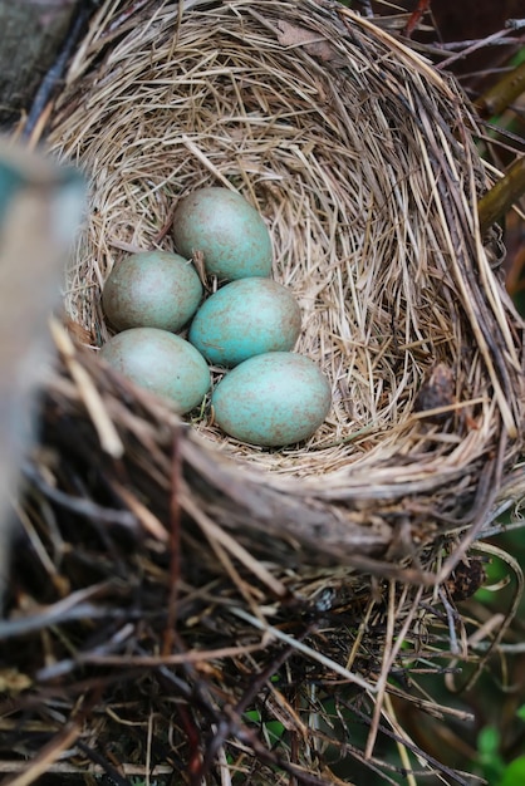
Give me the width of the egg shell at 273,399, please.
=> 0.022 m
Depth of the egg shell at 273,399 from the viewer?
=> 0.296 m
